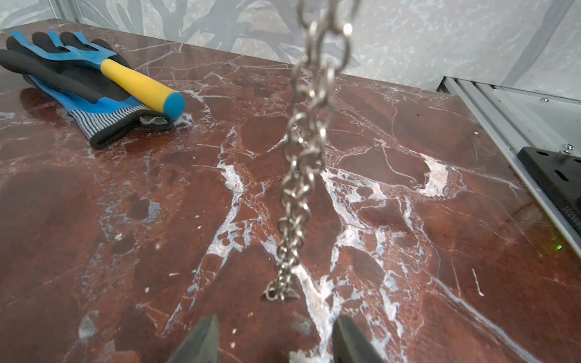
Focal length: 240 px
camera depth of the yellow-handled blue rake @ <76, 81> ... 9 in
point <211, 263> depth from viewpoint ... 6 in
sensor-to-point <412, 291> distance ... 6 in
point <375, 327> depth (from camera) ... 5 in
